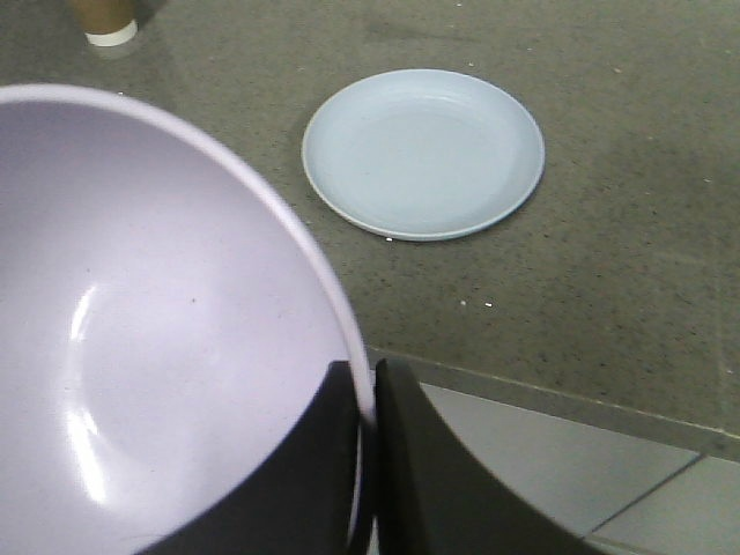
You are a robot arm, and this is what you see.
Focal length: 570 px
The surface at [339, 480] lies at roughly 0.075 meters from the camera.
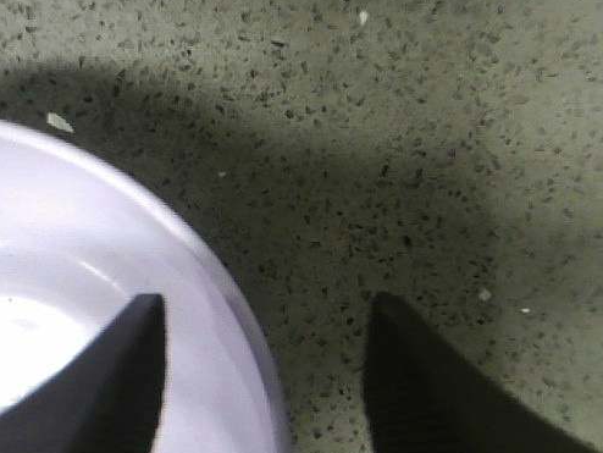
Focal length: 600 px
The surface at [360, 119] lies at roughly 0.171 meters from the camera.
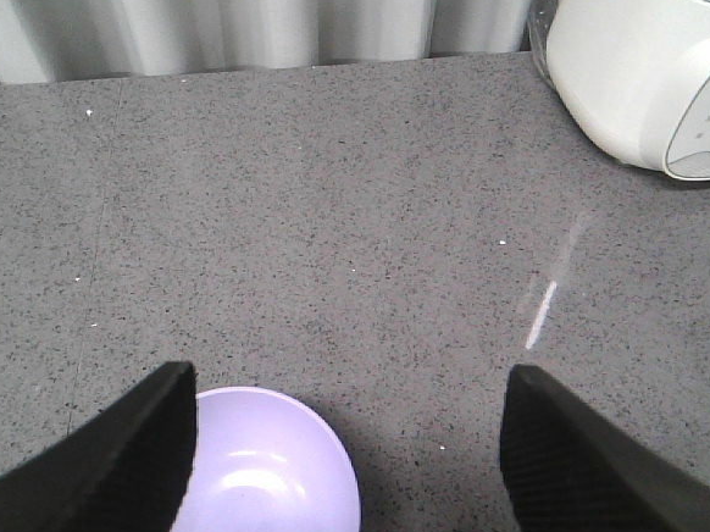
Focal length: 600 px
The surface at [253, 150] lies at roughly 0.542 meters from the camera.
